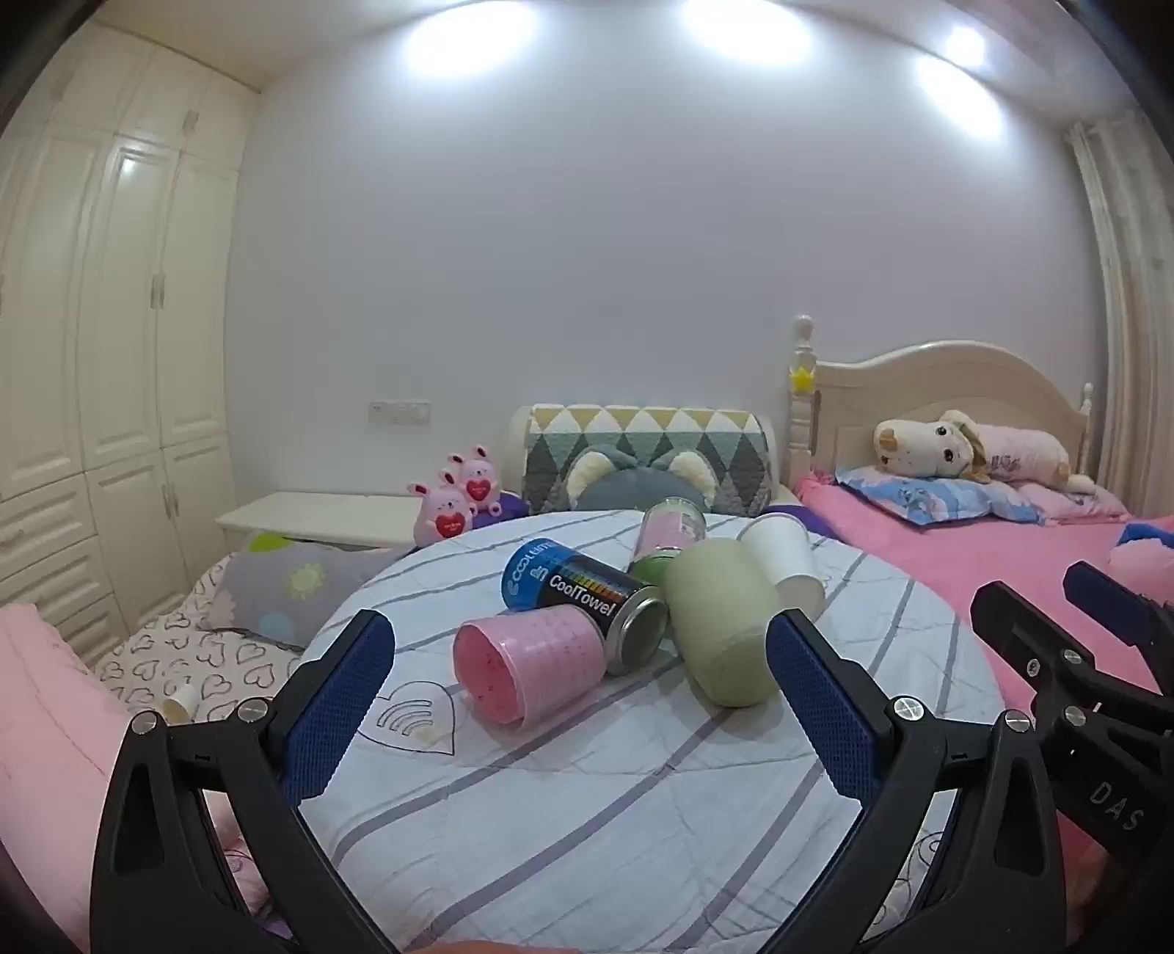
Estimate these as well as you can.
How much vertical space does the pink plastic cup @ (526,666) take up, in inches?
~2.2 inches
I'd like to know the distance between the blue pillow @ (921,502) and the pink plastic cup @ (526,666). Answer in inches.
~43.2 inches
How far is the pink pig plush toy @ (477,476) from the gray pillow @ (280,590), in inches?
~23.3 inches
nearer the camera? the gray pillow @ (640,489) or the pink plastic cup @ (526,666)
The pink plastic cup
